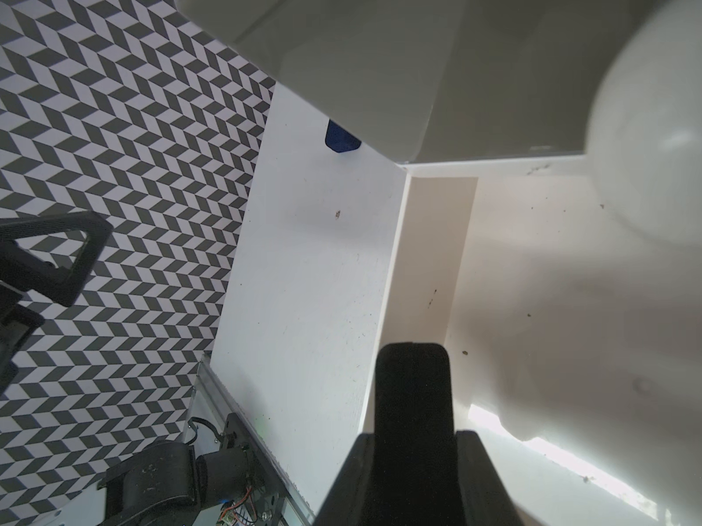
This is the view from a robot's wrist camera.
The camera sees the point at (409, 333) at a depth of fourteen centimetres.
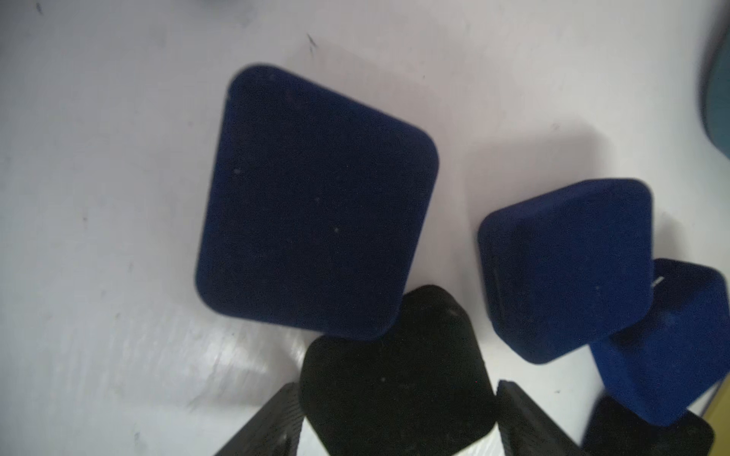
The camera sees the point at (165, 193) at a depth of eight centimetres.
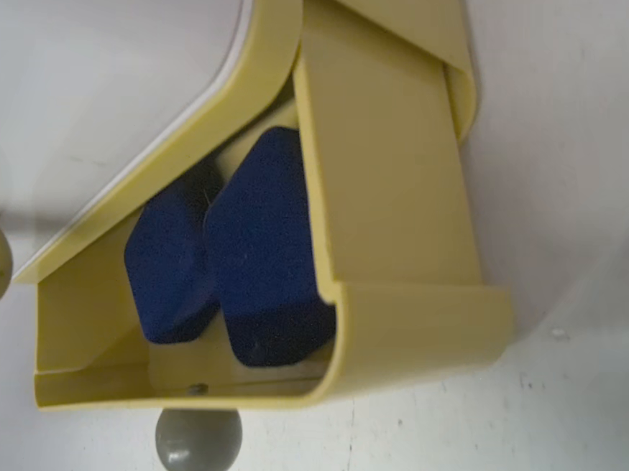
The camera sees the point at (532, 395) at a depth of twelve centimetres.
